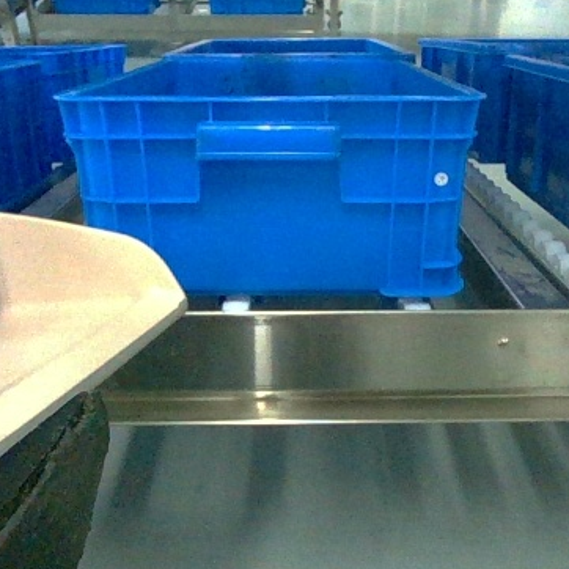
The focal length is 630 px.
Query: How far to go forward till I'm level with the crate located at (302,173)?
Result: about 0.359 m
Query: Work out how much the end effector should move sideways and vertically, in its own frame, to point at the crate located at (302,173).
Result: 0.013 m left, 0.100 m down
